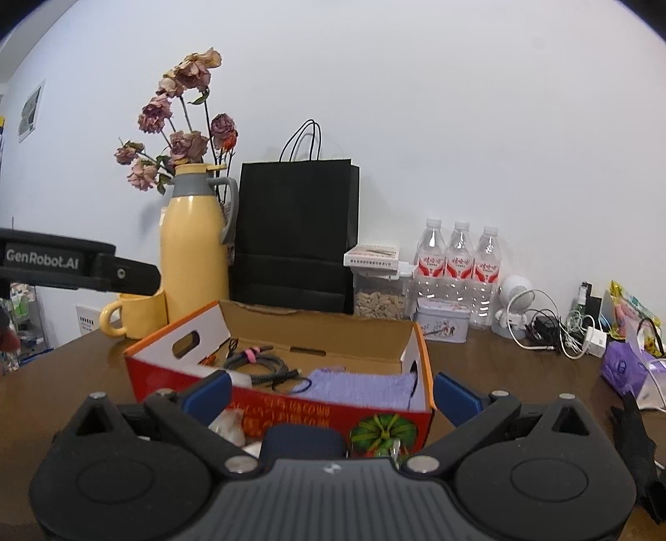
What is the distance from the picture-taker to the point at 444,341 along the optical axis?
56.0 centimetres

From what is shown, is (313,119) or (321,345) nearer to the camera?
(321,345)

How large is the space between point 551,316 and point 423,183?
41.6cm

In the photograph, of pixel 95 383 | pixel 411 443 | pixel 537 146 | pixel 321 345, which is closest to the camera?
pixel 411 443

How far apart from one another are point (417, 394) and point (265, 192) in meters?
0.500

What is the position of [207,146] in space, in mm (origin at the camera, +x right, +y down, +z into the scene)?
(-266, -324, 557)

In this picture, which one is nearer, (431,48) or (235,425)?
(235,425)

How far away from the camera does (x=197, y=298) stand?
1.763ft

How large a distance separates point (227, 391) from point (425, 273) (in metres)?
0.559

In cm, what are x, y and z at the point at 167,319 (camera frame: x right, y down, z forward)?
(-32.3, 3.8, 54.3)

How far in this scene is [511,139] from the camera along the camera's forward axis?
21.24 inches

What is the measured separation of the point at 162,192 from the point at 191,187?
0.533 feet

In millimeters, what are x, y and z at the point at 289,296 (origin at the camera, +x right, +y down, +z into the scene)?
(-92, -7, 638)

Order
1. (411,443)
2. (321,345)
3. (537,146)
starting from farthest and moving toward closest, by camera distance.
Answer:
(537,146) > (321,345) > (411,443)

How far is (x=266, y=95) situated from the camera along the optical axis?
25.33 inches

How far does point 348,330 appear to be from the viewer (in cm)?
46.7

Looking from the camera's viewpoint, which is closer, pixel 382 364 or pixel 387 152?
pixel 382 364

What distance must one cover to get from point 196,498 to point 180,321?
398 mm

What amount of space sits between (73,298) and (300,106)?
125.3 centimetres

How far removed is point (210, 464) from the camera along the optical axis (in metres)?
0.055

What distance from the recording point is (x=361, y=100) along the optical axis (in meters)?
0.600

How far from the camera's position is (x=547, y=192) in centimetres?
54.8

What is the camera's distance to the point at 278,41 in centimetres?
59.3
